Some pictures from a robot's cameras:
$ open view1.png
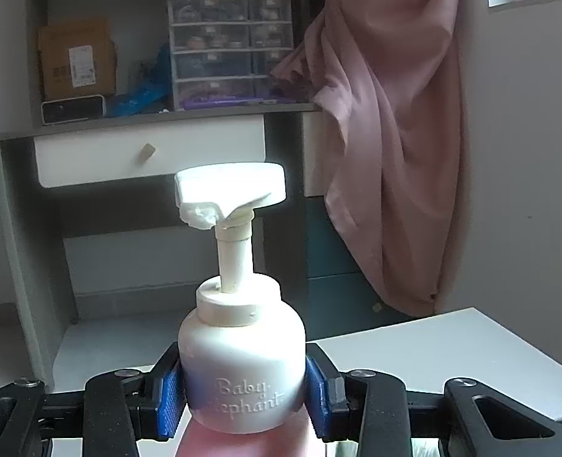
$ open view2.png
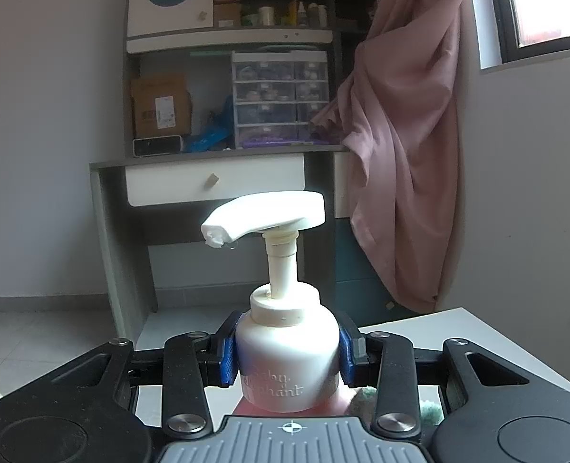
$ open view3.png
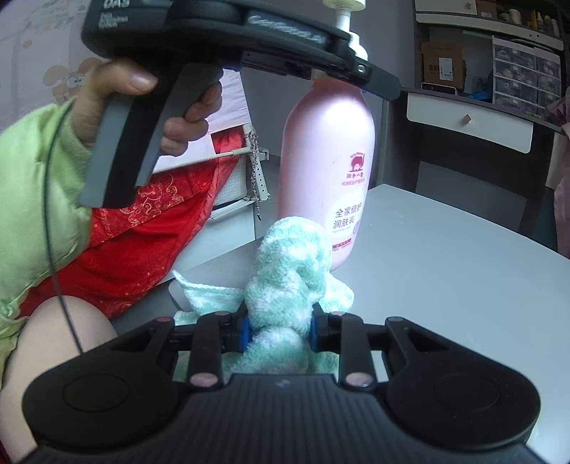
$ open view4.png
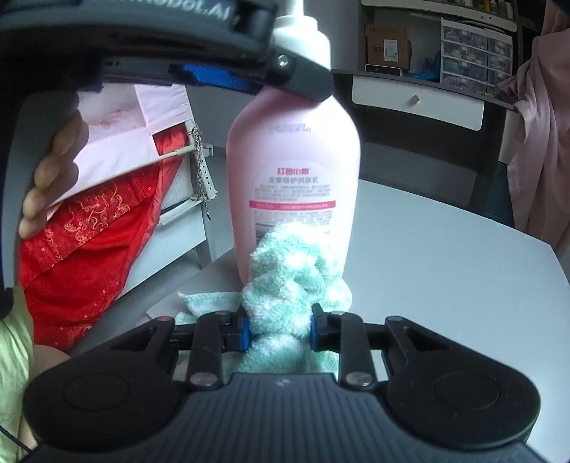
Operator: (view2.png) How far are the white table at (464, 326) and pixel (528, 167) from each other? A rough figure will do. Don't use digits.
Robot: Sixty-four centimetres
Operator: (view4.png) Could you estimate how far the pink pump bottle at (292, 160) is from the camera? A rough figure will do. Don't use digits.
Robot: Fourteen centimetres
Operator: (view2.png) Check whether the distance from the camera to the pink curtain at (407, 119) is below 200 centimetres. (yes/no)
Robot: Yes
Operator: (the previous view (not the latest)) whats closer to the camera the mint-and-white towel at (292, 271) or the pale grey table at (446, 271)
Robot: The mint-and-white towel
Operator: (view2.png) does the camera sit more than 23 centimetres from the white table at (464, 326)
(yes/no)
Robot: Yes
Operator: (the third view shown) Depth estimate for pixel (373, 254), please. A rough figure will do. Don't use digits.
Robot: Twenty-eight centimetres
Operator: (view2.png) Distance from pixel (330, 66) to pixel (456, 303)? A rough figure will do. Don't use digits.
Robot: One hundred eighteen centimetres
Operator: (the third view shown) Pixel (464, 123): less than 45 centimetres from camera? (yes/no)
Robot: No
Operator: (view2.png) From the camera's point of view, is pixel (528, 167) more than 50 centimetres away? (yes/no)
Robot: Yes
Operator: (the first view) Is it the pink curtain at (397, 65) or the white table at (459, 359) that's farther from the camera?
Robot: The pink curtain
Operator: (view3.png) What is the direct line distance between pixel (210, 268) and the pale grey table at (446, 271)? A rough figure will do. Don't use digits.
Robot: Twenty-five centimetres
